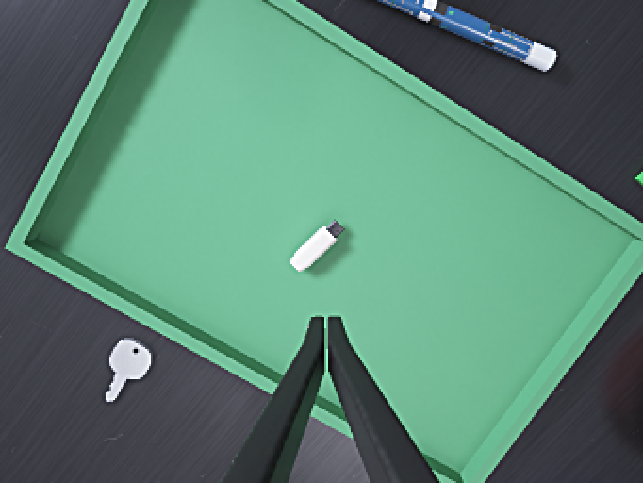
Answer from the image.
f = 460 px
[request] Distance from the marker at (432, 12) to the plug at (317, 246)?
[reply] 14 cm
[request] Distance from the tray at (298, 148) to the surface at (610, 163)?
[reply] 18 cm
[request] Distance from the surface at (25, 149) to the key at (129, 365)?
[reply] 14 cm
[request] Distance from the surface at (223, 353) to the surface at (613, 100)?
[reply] 27 cm
